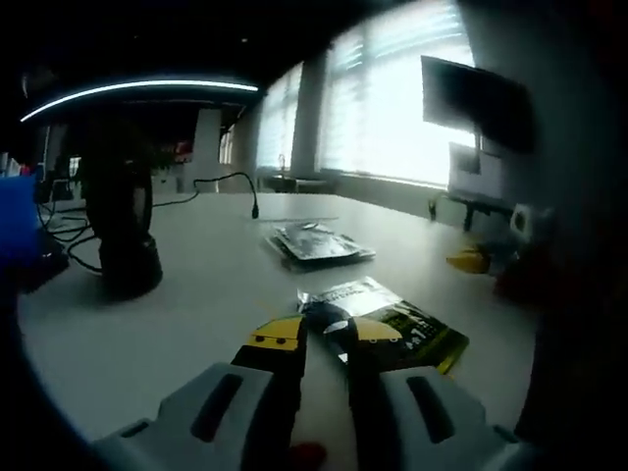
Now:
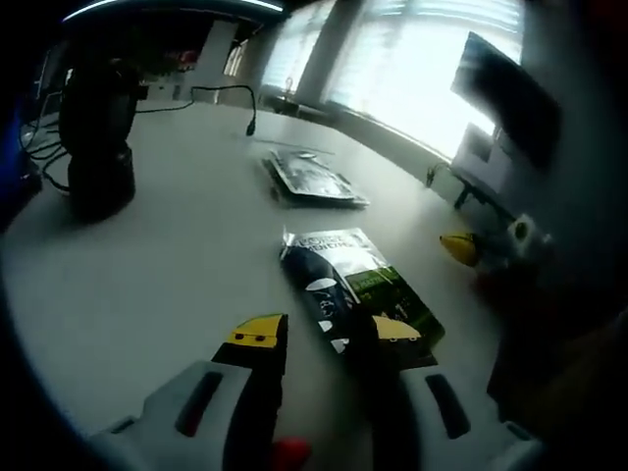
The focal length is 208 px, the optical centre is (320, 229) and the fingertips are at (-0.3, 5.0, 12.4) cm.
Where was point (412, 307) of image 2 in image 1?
[429, 328]
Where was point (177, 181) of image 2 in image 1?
[197, 264]
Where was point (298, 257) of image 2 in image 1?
[314, 310]
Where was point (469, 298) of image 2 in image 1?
[493, 304]
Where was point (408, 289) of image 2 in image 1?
[423, 315]
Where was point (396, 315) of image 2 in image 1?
[414, 338]
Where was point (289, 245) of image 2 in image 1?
[305, 302]
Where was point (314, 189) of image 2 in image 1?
[320, 253]
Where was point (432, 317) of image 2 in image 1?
[452, 331]
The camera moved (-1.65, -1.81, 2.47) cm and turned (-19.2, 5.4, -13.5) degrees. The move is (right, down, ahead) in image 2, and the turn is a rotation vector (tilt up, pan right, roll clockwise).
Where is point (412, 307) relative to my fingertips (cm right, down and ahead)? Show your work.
Match in image 1: (429, 328)
Lens distortion: too large to triangulate
Estimated depth ≈ 17.4 cm
Right of the camera ≈ 8.8 cm
Down from the camera ≈ 7.5 cm
From the fingertips = (right, down, depth) - fingertips = (8.8, 7.5, 17.4) - (-0.3, 5.0, 12.4) = (9.1, 2.5, 5.0) cm
Would closing now pinch that exact spot? no
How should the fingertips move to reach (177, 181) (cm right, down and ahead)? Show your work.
Match in image 1: (197, 264)
Lens distortion: too large to triangulate
Estimated depth ≈ 21.9 cm
Right of the camera ≈ -18.8 cm
Down from the camera ≈ -6.4 cm
From the fingertips = (right, down, depth) - fingertips = (-18.8, -6.4, 21.9) - (-0.3, 5.0, 12.4) = (-18.5, -11.4, 9.5) cm
Would closing now pinch that exact spot? no
